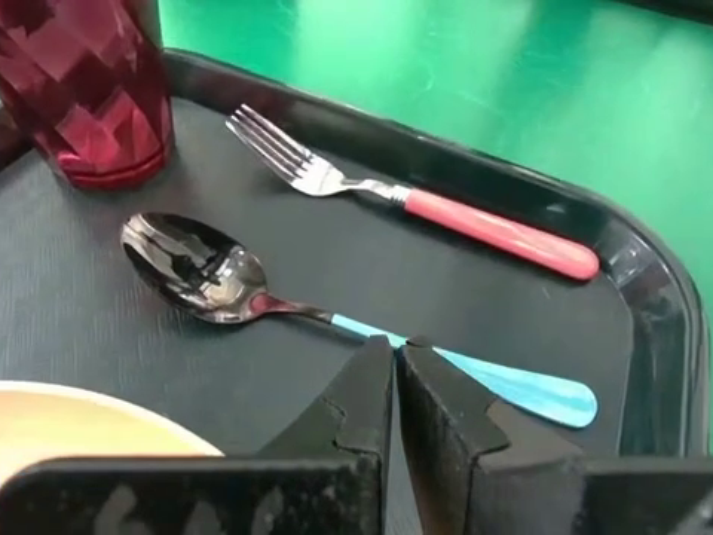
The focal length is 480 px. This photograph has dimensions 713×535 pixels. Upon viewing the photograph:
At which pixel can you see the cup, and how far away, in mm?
[72, 82], 215 mm

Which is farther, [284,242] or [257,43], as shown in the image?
[257,43]

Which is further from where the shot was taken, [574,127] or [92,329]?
[574,127]

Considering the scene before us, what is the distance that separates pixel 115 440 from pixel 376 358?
0.111m

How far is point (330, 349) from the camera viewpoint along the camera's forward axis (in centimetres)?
20.6

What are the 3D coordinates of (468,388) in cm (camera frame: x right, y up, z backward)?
(1.8, -1.9, -7.6)

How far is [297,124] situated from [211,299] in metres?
0.138

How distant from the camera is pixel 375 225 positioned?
0.252 metres

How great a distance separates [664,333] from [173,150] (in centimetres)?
27.3

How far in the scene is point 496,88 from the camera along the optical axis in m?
0.349

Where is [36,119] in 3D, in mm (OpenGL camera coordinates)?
(-154, 71, -227)

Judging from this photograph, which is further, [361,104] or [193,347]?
[361,104]

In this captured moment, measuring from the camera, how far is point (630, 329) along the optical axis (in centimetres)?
22.8

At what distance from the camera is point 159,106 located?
251mm

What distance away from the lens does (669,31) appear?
0.423m

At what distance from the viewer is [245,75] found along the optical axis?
295 mm

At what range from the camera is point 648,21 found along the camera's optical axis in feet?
1.415

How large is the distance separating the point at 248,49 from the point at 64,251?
214mm
